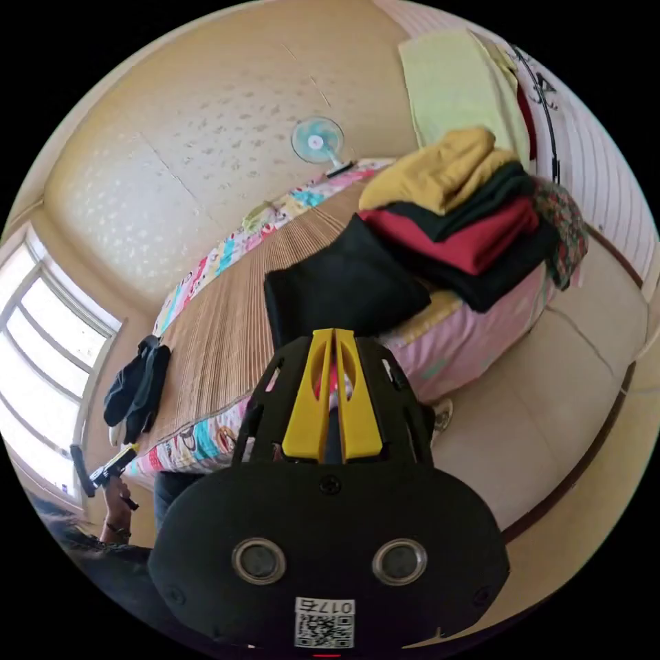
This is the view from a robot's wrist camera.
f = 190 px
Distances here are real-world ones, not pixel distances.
Measured point to point, pixel <241, 382> and pixel <166, 361> are 675 millimeters apart.
The camera is separated from pixel <192, 456> by 416 millimeters.
In this image, the depth of pixel <338, 294> is roughly 344 millimeters.
Of the two, pixel <241, 382> and pixel <166, 361>, the farther is pixel <166, 361>.
Looking through the camera, pixel <232, 355> is about 527 millimeters away.
